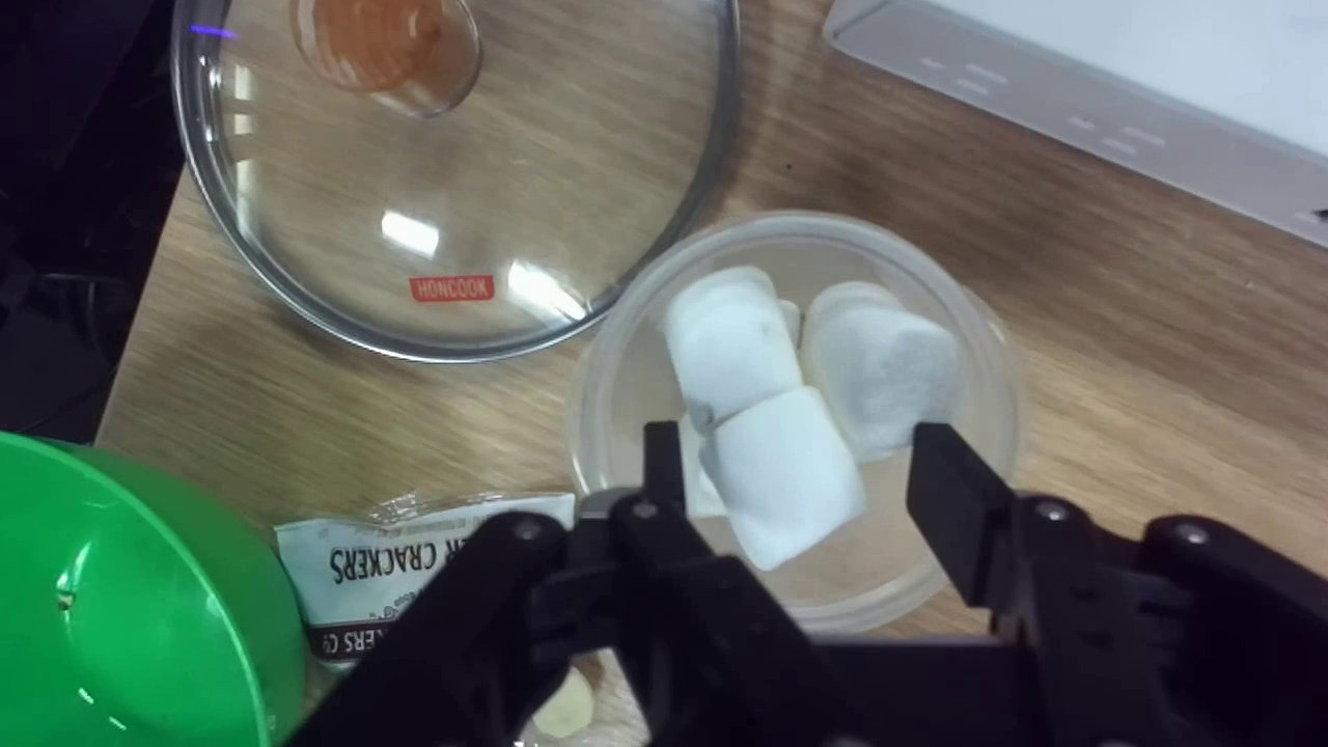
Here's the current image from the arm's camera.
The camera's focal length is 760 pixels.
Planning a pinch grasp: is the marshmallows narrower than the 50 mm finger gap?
Yes
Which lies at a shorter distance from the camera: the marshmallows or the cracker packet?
marshmallows
